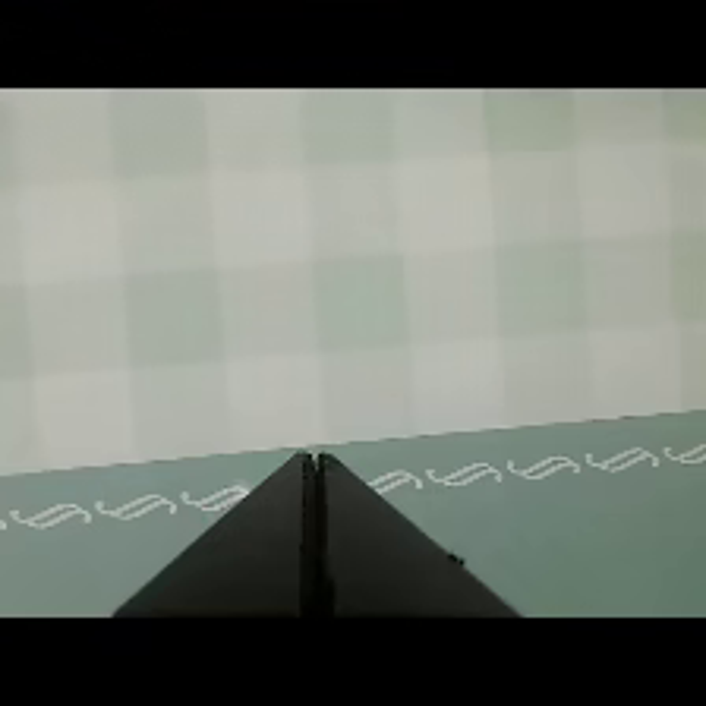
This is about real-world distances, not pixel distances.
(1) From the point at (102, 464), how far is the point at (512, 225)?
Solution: approx. 202 millimeters
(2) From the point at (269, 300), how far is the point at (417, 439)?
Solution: approx. 87 millimeters
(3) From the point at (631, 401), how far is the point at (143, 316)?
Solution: approx. 214 millimeters
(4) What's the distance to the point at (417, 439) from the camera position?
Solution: approx. 325 millimeters
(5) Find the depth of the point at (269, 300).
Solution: approx. 320 millimeters
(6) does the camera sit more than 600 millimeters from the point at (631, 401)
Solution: no
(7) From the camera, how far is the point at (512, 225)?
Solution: approx. 327 millimeters
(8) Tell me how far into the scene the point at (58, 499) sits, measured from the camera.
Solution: approx. 316 millimeters
